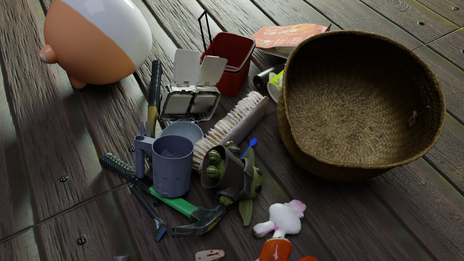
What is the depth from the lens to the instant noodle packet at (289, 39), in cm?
98.5
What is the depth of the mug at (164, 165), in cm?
69.0
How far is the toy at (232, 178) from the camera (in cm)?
68.9
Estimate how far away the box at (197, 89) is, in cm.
79.4
